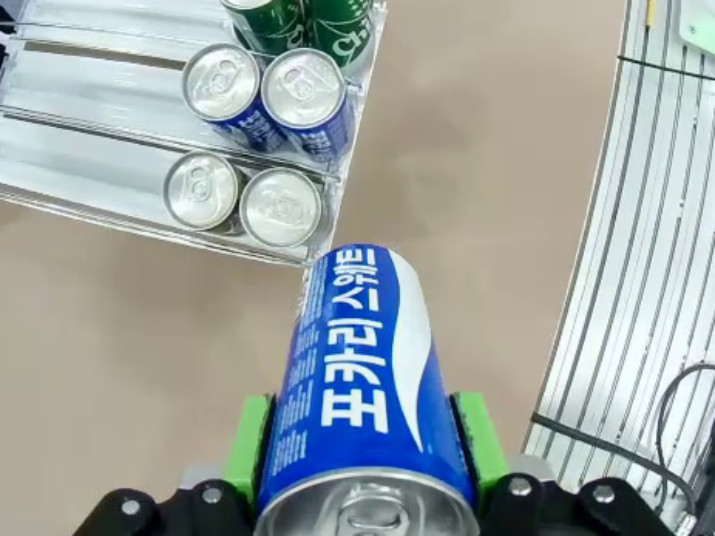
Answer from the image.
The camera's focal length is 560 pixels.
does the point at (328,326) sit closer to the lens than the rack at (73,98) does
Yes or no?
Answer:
Yes.
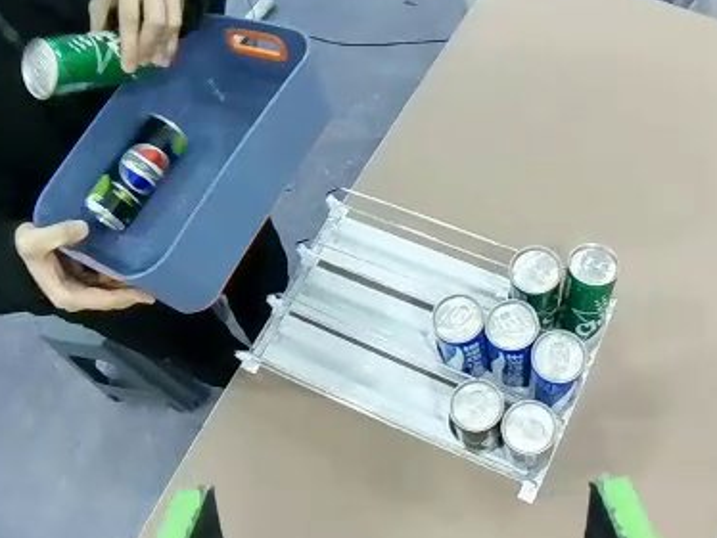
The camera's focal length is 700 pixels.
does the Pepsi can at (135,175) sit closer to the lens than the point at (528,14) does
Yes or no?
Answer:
Yes.
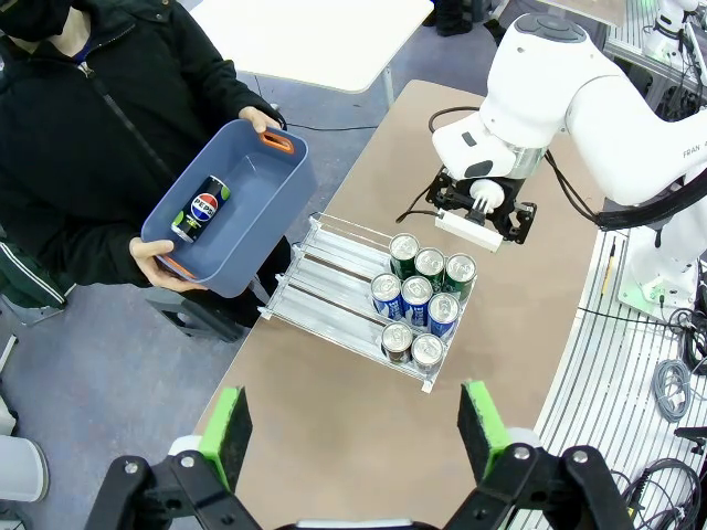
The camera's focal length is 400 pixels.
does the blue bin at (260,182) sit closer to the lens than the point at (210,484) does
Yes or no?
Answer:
No.
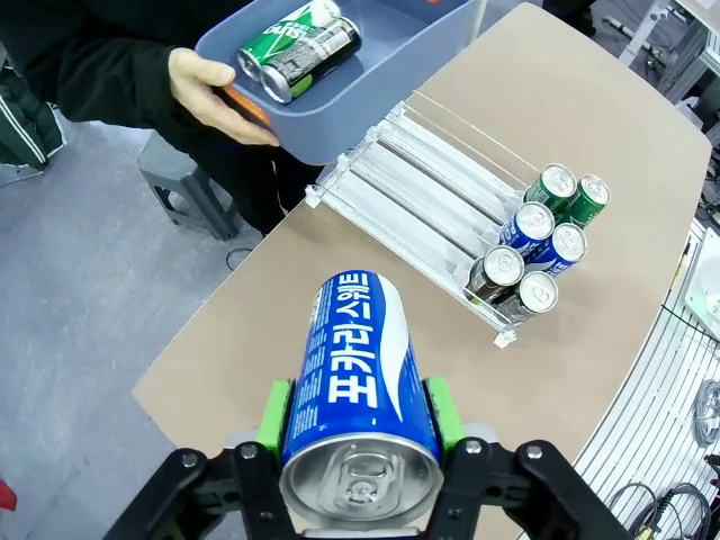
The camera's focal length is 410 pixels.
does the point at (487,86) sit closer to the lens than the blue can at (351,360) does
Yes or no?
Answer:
No.
